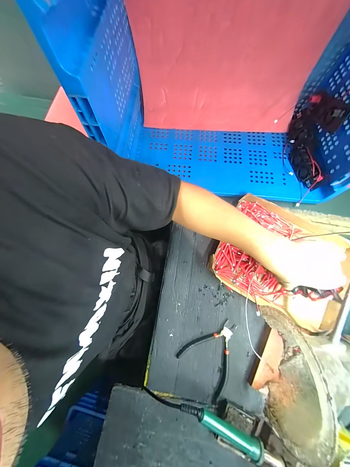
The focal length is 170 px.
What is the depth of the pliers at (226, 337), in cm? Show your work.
Edge pixels: (178, 359), (228, 319)
Real size across the line of sight ≈ 14.6 cm
Apparent size = √((228 - 178)² + (359 - 319)²) = 64 px
Depth = focal length × real size / apparent size = 170 × 14.6 / 64 = 38.8 cm
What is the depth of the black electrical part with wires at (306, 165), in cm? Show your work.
Edge pixels: (292, 147), (317, 186)
Real size across the line of sight ≈ 12.5 cm
Apparent size = √((317 - 292)² + (186 - 147)²) = 46 px
Depth = focal length × real size / apparent size = 170 × 12.5 / 46 = 46.2 cm
